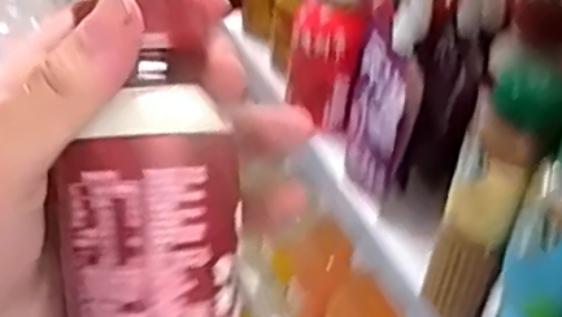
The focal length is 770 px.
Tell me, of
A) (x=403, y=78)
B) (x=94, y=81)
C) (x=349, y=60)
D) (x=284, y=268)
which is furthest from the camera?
(x=284, y=268)

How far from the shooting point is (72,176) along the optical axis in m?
0.210

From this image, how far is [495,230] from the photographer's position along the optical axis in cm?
42.9

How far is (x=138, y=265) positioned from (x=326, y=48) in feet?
1.364

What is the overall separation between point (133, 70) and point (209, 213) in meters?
0.045

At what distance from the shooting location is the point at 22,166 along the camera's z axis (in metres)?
0.199

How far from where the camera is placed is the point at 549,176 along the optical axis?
389 millimetres

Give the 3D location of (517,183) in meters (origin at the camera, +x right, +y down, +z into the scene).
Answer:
(0.124, 0.013, 0.415)

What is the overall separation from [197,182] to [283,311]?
0.561 m

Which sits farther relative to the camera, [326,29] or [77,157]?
[326,29]

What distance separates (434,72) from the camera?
0.595 m

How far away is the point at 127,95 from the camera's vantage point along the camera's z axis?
21.3 centimetres

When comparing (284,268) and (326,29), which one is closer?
(326,29)

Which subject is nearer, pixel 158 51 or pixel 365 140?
pixel 158 51

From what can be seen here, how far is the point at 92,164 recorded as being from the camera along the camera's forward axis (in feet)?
0.686

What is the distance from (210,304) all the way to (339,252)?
0.460 meters

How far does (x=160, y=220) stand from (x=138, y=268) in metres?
0.014

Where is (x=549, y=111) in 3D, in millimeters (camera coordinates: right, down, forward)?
(135, -24, 401)

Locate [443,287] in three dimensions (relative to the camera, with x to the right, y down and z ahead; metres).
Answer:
(0.098, 0.078, 0.474)

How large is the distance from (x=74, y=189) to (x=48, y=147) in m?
0.014

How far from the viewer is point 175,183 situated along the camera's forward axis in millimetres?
209

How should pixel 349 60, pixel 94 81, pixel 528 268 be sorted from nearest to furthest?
pixel 94 81
pixel 528 268
pixel 349 60

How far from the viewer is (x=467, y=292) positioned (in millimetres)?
460
